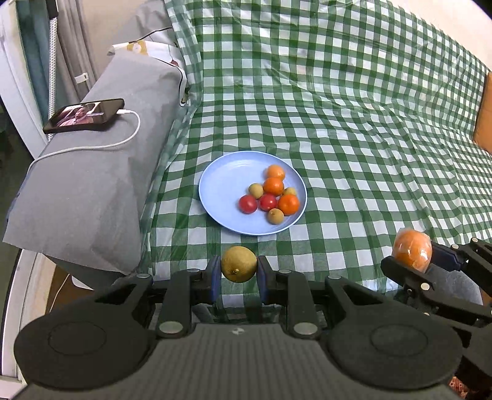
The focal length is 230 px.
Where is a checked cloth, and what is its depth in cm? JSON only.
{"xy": [354, 123], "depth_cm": 59.9}
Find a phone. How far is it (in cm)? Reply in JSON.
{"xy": [84, 114], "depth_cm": 29.6}
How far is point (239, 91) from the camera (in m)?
0.64
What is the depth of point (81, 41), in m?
0.57
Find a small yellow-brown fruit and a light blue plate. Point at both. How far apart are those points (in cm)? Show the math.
Small yellow-brown fruit: pixel (238, 264), depth ≈ 12.9 cm
Light blue plate: pixel (224, 175), depth ≈ 44.3 cm
Offset across the image ≈ 9.5 cm
Depth offset = 44.3 − 12.9 = 31.4 cm
Distance = √(offset across the image² + depth offset²) = √(9.5² + 31.4²) = 32.8 cm
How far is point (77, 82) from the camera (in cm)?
57.9
